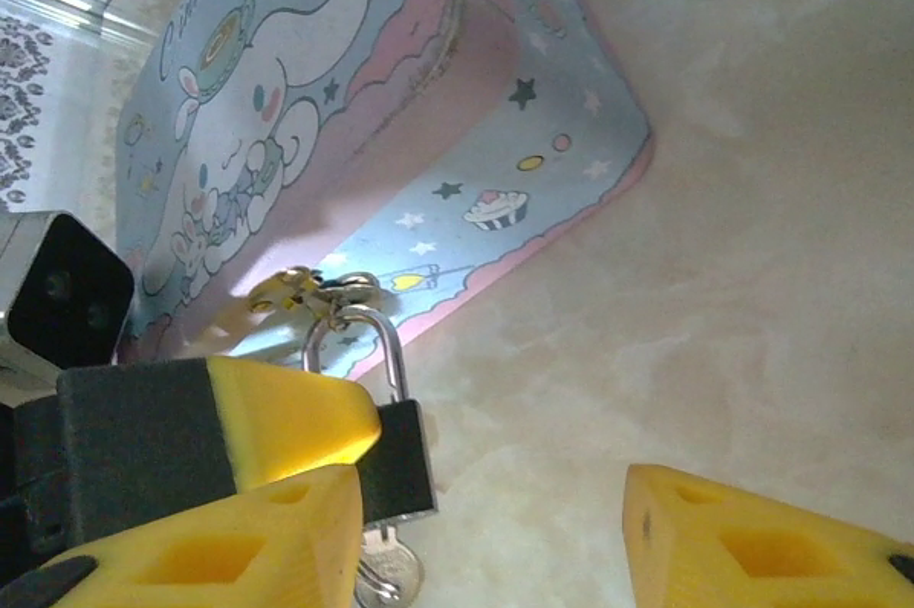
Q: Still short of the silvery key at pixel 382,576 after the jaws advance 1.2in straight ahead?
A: yes
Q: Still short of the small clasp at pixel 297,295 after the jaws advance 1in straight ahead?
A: yes
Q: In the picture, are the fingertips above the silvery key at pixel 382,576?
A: yes
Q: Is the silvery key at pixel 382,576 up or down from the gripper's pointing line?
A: down
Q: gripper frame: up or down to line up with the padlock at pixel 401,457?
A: down
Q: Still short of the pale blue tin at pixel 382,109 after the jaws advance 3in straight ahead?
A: no
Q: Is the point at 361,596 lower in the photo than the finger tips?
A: yes
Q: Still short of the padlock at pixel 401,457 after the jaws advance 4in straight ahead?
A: no
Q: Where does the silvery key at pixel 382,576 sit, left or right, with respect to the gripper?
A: left
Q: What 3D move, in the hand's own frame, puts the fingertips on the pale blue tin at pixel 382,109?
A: left by 0.8in / up by 1.9in / forward by 2.0in
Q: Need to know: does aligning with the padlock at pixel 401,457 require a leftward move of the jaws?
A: yes
